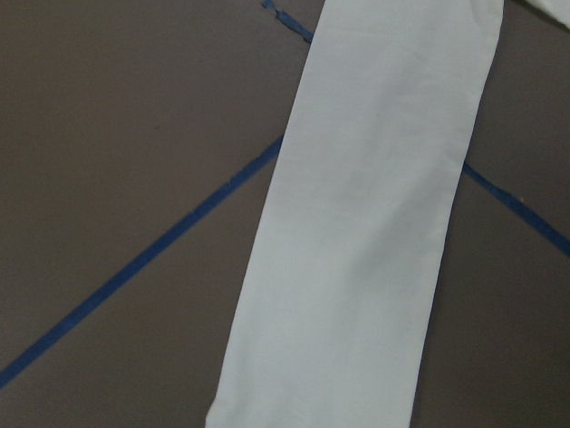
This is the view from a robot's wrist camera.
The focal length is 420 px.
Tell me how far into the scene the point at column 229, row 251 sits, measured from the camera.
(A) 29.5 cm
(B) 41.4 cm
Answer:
A
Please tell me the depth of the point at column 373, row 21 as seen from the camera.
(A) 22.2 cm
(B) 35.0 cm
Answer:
B
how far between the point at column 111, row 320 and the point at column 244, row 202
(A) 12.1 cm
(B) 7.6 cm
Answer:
A
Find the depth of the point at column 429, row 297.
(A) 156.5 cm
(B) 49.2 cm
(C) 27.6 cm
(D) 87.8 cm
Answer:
C
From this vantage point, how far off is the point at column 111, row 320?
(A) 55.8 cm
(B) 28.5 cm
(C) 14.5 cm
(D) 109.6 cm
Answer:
B
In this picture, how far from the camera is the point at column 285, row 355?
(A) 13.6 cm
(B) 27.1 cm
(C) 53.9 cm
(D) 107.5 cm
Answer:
B
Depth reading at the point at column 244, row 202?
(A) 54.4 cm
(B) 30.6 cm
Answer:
B
